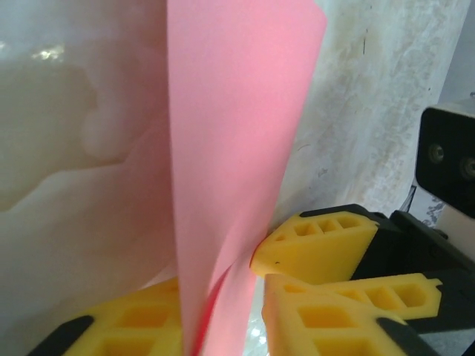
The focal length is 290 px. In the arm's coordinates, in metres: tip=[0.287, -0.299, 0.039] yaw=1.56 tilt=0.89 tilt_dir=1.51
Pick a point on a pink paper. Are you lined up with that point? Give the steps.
Pink paper: pixel (243, 55)
Going straight down, the gripper lands at: (215, 274)
Offset right in the picture ≈ 0.027 m
Offset up in the picture ≈ 0.066 m
Picture right, in the arm's axes = (cos(yaw), sin(yaw)) = (cos(1.56), sin(1.56)) = (0.011, 1.000)
Picture up, in the arm's axes = (-sin(yaw), cos(yaw)) = (-1.000, 0.011)
Move = offset right · picture right + offset up · picture up = 0.027 · (0.011, 1.000) + 0.066 · (-1.000, 0.011) = (-0.066, 0.028) m
Target = tip + move = (0.287, -0.299) + (-0.066, 0.028) = (0.221, -0.271) m
Length of the move = √((-0.066)² + 0.028²) = 0.072 m
Lined up (within 0.02 m)? 0.072 ≥ 0.02, so no
